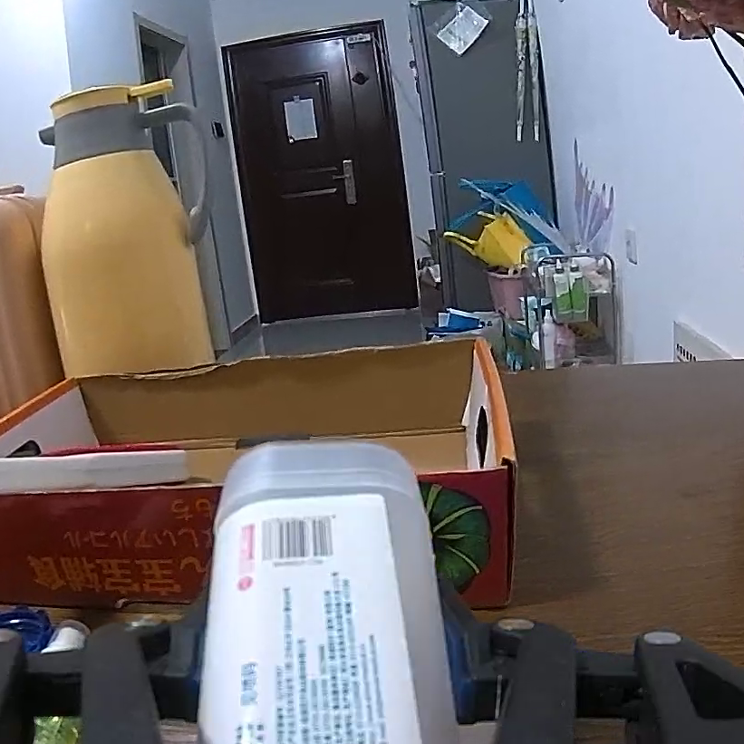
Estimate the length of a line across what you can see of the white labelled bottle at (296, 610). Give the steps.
Physical span ≈ 3.5 cm
Edges: (207, 610), (441, 610)
Span in pixels = 441 - 207 = 234 px
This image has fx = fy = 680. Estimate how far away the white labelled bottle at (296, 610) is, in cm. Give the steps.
Distance = focal length · physical span / span in pixels = 680 · 3.5 / 234 = 10.2 cm
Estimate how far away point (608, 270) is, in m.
1.886
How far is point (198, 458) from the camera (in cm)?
51.4
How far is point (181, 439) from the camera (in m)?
0.535
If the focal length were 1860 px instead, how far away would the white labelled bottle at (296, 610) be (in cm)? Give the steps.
Distance = focal length · physical span / span in pixels = 1860 · 3.5 / 234 = 27.8 cm
